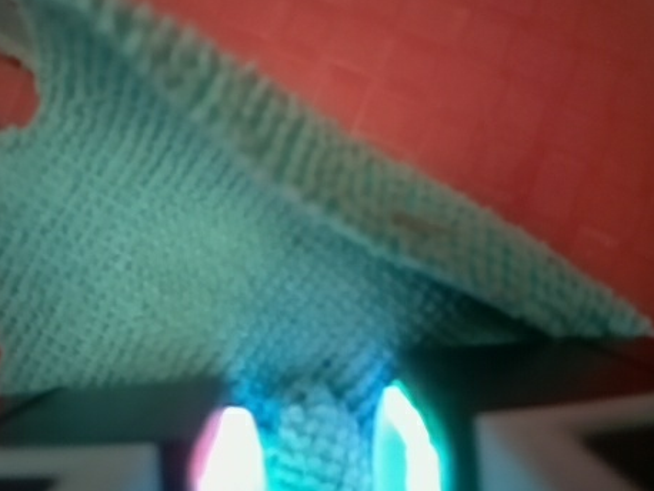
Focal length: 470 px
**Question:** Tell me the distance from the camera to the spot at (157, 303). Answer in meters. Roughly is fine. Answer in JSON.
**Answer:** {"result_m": 0.06}

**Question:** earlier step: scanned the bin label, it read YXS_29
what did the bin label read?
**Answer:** It read YXS_29

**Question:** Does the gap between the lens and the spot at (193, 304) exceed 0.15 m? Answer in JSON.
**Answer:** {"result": false}

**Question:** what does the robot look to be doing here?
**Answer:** It seems to be gripping or handling a piece of fabric, possibly to fold or move it.

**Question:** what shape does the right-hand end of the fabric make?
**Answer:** It narrows to a pointed corner.

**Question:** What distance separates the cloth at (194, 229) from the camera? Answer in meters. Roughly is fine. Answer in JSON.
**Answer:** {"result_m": 0.06}

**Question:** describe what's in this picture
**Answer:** A close-up, blurry view of a teal woven cloth at the gripper's jaws, with a red surface behind it and bright glare near the bottom.

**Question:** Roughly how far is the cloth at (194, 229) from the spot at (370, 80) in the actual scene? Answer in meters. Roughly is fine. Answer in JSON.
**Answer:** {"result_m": 0.03}

